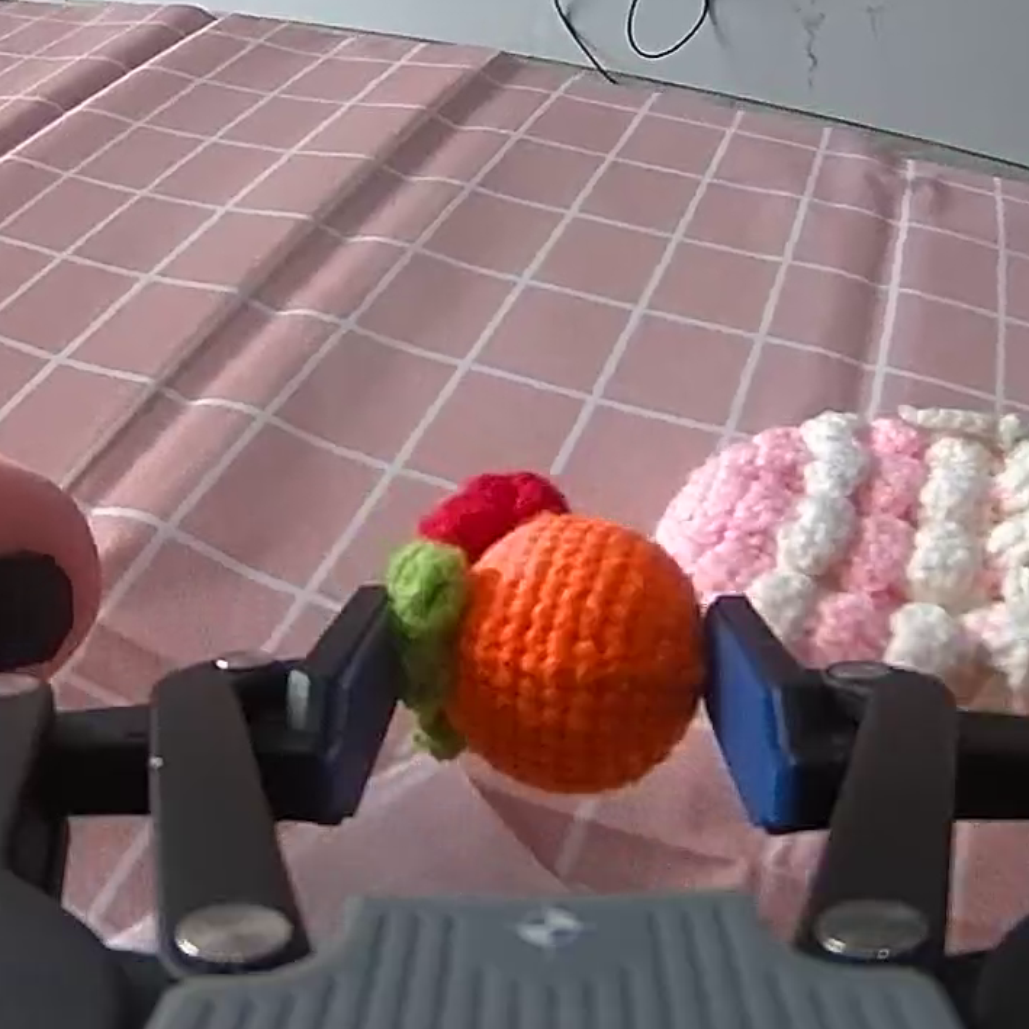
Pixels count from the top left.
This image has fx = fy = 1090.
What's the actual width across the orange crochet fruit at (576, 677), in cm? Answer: 3.0
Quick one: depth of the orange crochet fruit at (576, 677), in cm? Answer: 12.3
